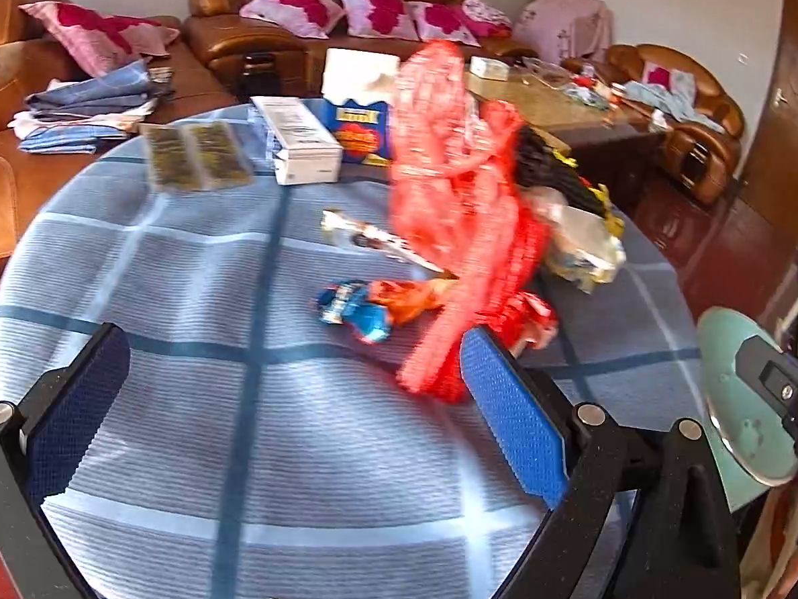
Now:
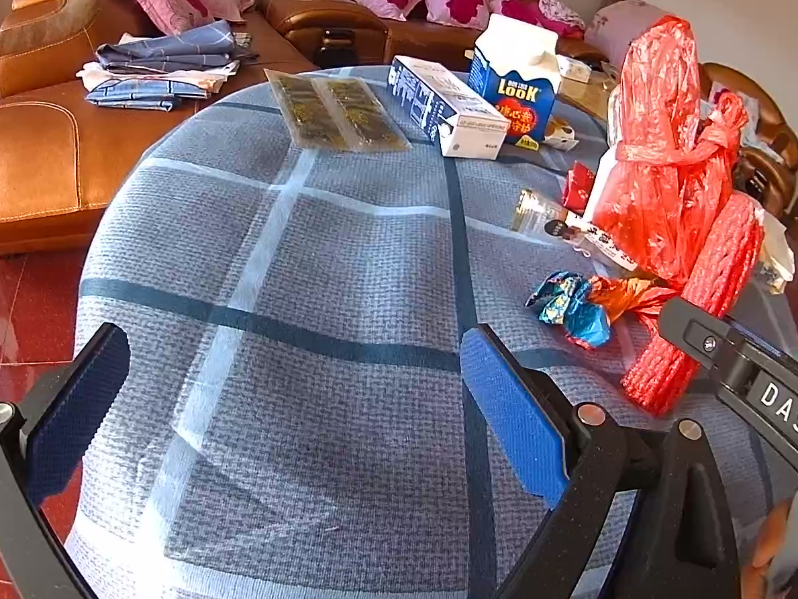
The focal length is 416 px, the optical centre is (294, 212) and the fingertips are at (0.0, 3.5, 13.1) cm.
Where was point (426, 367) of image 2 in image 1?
[214, 358]
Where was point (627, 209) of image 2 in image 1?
[411, 220]
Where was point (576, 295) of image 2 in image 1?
[353, 299]
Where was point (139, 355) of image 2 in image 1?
[21, 352]
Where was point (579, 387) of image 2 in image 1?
[343, 375]
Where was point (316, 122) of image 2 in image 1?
[172, 169]
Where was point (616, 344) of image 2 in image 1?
[413, 338]
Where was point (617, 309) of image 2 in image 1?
[410, 308]
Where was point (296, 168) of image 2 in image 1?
[151, 210]
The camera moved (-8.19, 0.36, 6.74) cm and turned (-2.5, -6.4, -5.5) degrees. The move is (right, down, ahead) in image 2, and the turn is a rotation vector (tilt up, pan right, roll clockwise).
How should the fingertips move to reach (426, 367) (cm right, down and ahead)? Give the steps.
Same point in image 1: (214, 358)
Lens distortion: too large to triangulate
Depth by eye ≈ 15.8 cm
Right of the camera ≈ 5.5 cm
Down from the camera ≈ 6.4 cm
Offset = (right, down, depth) − fingertips = (5.5, 6.4, 15.8) − (0.0, 3.5, 13.1) = (5.5, 2.9, 2.7) cm
Would the fingertips close on that exact spot? no
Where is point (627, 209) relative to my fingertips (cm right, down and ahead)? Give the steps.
Same point in image 1: (411, 220)
Lens distortion: too large to triangulate
Depth by eye ≈ 17.4 cm
Right of the camera ≈ 18.3 cm
Down from the camera ≈ -0.1 cm
Offset = (right, down, depth) − fingertips = (18.3, -0.1, 17.4) − (0.0, 3.5, 13.1) = (18.3, -3.6, 4.3) cm
Would the fingertips close on that exact spot? no
